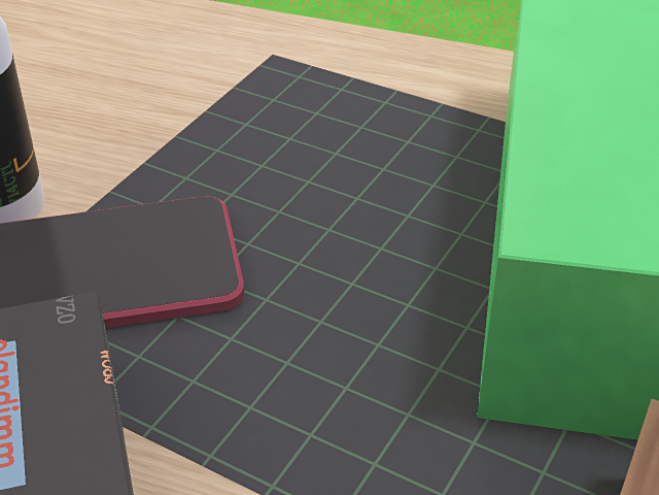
measured depth of point (499,337)	14.5 inches.
estimated 3D distance, the phone at pixel (59,261) to point (596,67)	9.4 inches.
point (155,326) depth value	17.1 inches.
point (596,67) z distance from camera	17.0 inches.
